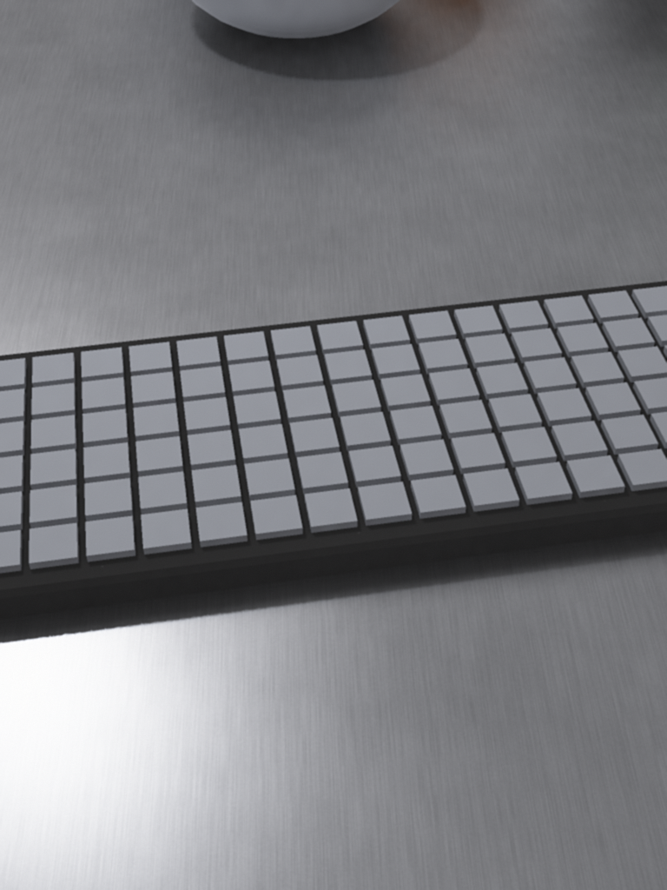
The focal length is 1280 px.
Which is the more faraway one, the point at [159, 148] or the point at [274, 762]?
point at [159, 148]

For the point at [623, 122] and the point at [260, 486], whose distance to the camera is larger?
point at [623, 122]

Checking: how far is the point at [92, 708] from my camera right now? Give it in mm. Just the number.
402

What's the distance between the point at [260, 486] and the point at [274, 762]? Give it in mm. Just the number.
104

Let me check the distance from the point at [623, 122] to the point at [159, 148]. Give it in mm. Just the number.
242

